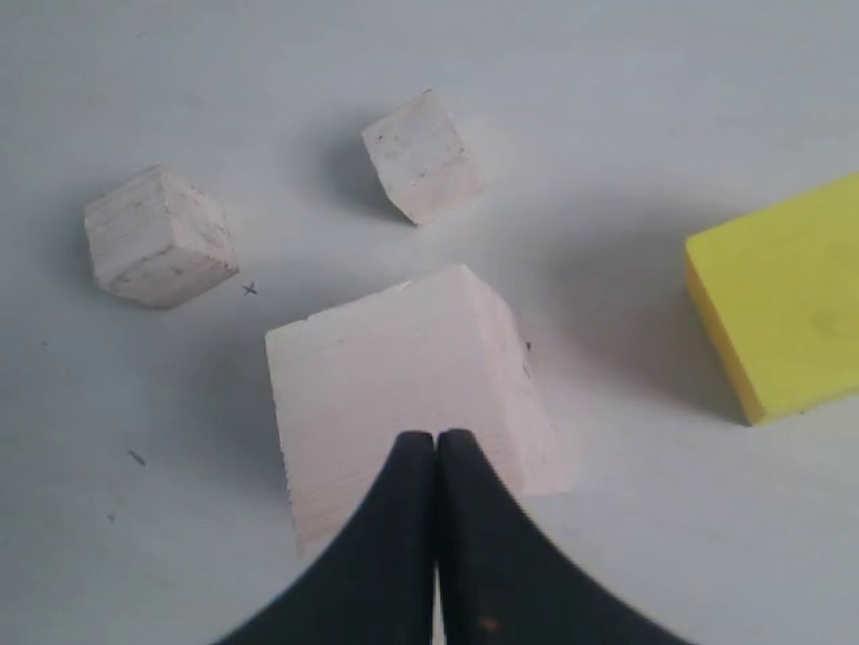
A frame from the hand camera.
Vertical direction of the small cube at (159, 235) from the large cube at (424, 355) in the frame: up
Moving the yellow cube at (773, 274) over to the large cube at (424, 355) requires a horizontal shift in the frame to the left.
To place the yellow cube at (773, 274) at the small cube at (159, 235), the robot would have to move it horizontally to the left in the image.
